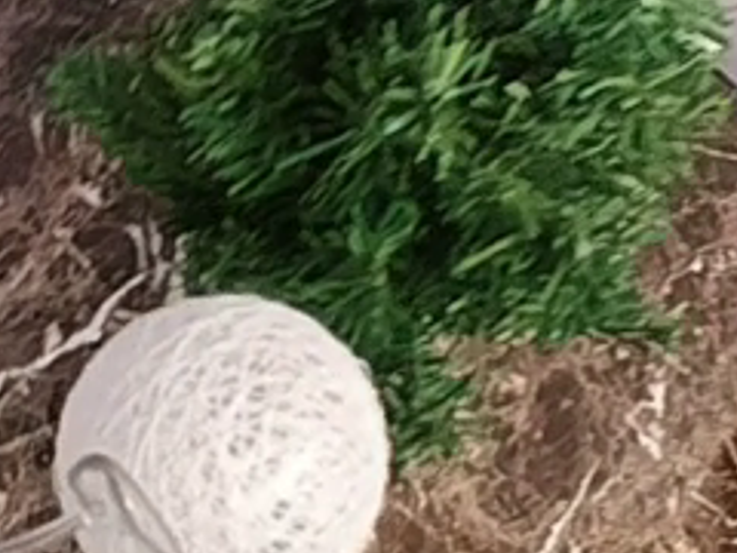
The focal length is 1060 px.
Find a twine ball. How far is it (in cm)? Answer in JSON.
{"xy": [231, 407], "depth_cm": 14.2}
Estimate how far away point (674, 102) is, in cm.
23.8
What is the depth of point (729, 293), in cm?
56.3
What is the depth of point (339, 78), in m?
0.24
